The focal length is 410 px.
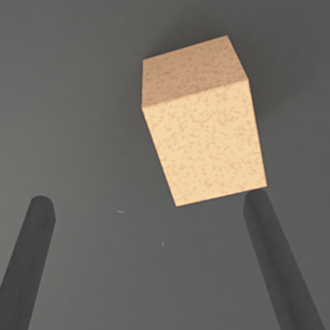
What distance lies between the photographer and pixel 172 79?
0.216 m

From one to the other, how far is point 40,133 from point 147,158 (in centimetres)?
7.7

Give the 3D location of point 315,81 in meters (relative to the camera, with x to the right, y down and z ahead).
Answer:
(0.095, -0.053, 0.264)

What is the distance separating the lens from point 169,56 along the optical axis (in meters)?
0.243

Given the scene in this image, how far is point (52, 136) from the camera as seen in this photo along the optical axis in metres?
0.281

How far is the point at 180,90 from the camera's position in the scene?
0.203m

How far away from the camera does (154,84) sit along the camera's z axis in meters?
0.217

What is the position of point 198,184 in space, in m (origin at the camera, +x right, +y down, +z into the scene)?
(0.018, 0.011, 0.228)

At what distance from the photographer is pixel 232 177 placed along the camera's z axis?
0.225 metres

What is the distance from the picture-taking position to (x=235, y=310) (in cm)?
40.3

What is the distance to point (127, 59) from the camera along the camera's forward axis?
25.1 centimetres

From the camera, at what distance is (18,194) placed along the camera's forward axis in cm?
31.1

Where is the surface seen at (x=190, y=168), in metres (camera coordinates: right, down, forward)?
(0.013, 0.002, 0.221)
